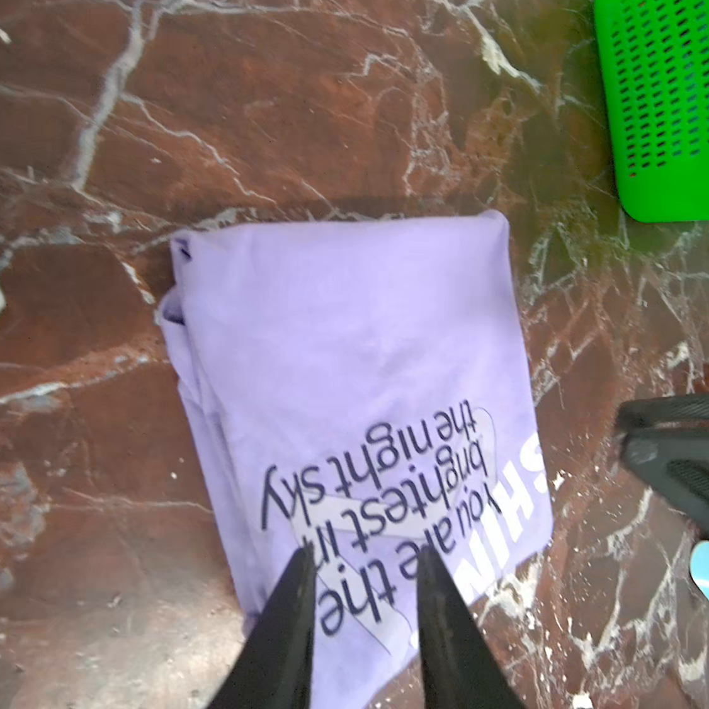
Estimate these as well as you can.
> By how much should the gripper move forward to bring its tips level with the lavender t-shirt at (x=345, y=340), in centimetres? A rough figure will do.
Depth-wise, along the approach, the lavender t-shirt at (x=345, y=340) lies in front of the fingers by 11 cm.
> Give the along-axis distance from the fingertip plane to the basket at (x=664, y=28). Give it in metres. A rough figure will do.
Moving straight along its axis, the tool tip reaches the level of the basket at (x=664, y=28) after 0.32 m.
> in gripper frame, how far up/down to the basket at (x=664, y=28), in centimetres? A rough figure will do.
The gripper's vertical error to the basket at (x=664, y=28), expressed in its own frame, is 13 cm up.
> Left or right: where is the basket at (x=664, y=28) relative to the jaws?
Relative to the end effector, the basket at (x=664, y=28) falls on the right.
